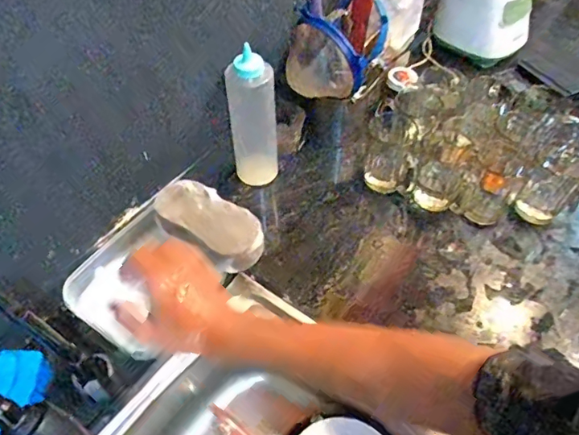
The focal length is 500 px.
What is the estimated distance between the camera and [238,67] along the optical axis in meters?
0.687

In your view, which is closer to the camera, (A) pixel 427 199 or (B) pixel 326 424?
(B) pixel 326 424

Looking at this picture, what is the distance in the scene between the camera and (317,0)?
68.4 centimetres

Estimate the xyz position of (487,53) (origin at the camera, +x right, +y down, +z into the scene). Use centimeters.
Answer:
(44.8, -37.0, 113.5)

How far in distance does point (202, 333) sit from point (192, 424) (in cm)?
25.9

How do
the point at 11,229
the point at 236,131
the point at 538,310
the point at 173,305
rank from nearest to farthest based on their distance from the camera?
the point at 173,305
the point at 11,229
the point at 538,310
the point at 236,131

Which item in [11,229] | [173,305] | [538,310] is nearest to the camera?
[173,305]

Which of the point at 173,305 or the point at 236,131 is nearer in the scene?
the point at 173,305

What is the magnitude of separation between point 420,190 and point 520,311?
23.0 cm

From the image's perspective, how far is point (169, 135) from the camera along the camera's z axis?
0.743 meters

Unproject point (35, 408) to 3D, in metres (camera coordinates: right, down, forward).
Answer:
(-0.186, 0.140, 0.368)

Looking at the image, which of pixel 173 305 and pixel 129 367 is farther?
pixel 129 367

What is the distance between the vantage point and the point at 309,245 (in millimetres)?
793

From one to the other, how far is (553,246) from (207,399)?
560 millimetres

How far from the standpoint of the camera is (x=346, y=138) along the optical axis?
88.4cm

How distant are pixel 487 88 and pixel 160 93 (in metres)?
0.539

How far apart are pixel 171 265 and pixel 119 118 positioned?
0.903ft

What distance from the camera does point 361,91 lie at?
827mm

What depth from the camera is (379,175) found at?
2.649 ft

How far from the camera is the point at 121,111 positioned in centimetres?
69.2

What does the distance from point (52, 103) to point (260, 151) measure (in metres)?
0.305

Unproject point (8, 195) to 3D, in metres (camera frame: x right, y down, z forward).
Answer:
(-0.350, -0.028, 0.625)

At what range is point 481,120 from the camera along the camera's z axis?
2.642 ft
